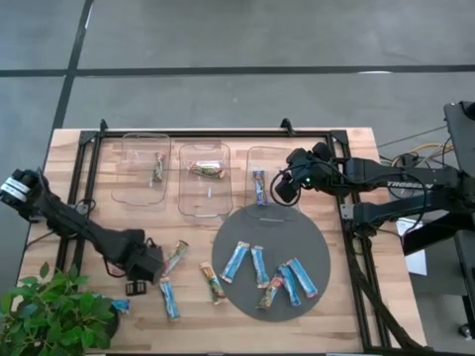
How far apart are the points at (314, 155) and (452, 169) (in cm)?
30.2
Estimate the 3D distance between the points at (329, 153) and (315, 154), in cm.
3.8
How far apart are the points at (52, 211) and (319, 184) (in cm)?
59.2
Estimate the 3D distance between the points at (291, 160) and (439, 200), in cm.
35.3
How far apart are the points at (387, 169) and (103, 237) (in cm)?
65.1
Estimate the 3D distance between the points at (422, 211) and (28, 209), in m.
0.922
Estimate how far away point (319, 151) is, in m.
0.848
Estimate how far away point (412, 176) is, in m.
0.680
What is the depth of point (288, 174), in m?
0.867
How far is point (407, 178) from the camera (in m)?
0.680
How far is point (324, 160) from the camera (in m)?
0.860
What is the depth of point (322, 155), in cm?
85.3
